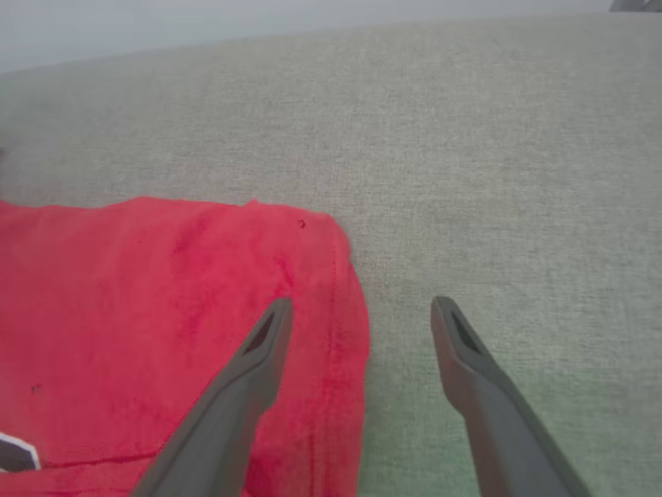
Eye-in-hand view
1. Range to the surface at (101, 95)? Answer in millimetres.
276
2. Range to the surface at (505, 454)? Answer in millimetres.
59
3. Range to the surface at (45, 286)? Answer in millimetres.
182
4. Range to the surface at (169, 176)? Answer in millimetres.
211
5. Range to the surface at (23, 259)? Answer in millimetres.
193
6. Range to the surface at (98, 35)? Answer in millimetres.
464
